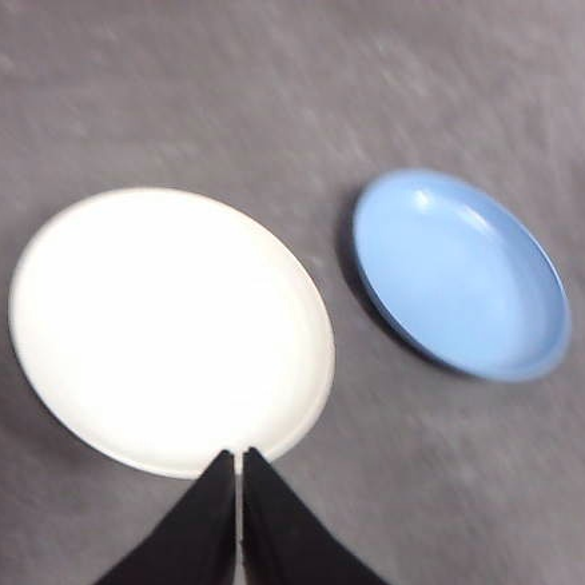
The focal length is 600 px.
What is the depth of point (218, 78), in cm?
54.5
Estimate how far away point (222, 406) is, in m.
0.378
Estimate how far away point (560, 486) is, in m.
0.445
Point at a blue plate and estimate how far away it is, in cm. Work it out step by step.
Location: (457, 274)
Edge pixels: (368, 186), (552, 369)
Span in pixels = √((552 - 368)² + (369 - 186)²) = 260 px
True span ≈ 20.5 cm
Depth = focal length · true span / span in pixels = 600 · 20.5 / 260 = 47.3 cm
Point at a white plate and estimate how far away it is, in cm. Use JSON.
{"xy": [171, 333], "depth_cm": 39.4}
